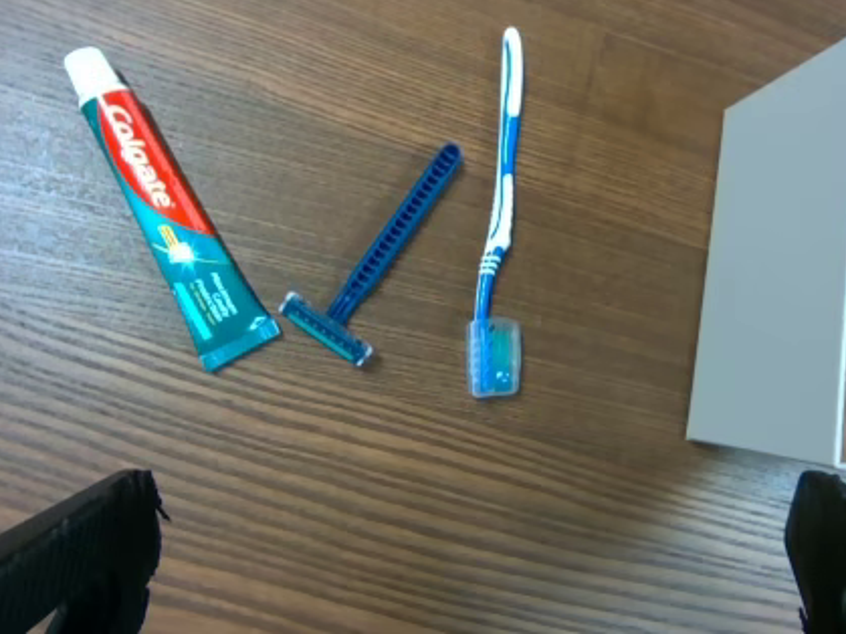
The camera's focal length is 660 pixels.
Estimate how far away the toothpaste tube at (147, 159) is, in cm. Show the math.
Physical span ≈ 14.4 cm
Endpoints: (92, 48), (244, 352)
Apparent span = sqrt((244 - 92)^2 + (352 - 48)^2) = 340 px
Depth = focal length * physical span / apparent span = 660 * 14.4 / 340 = 28.0 cm
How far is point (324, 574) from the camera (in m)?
0.28
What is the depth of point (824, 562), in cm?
8.5
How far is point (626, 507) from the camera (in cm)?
32.3
